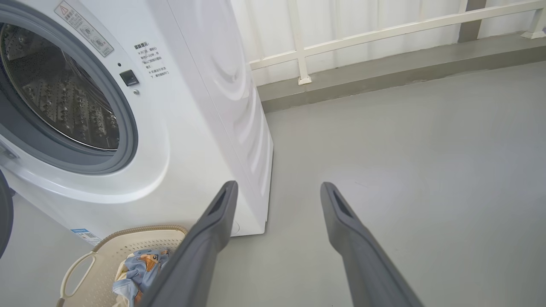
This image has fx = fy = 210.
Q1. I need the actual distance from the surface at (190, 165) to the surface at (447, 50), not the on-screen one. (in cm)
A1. 130.3cm

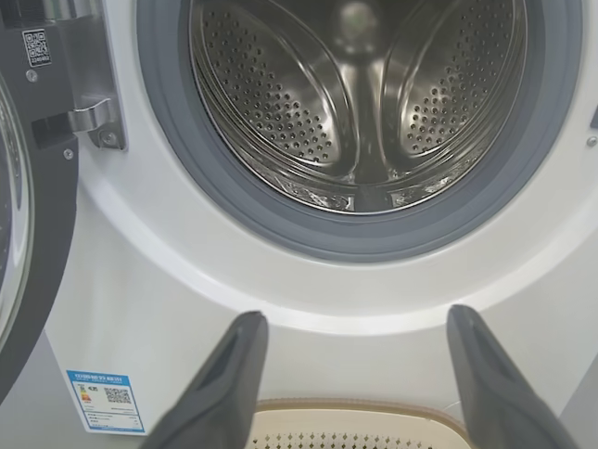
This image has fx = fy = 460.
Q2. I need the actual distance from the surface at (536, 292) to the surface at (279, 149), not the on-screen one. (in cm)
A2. 26.9cm

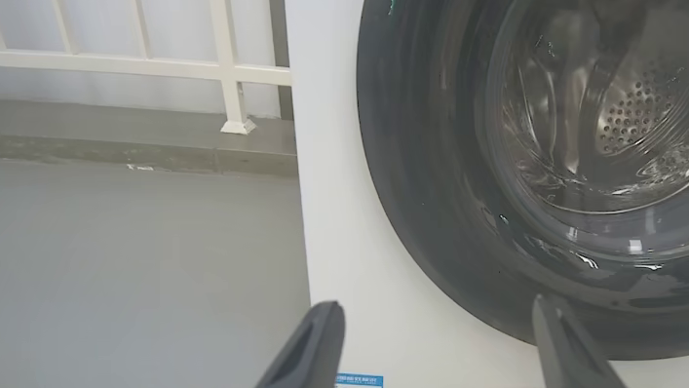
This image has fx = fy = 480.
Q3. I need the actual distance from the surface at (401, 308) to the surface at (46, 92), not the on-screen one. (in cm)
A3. 117.3cm

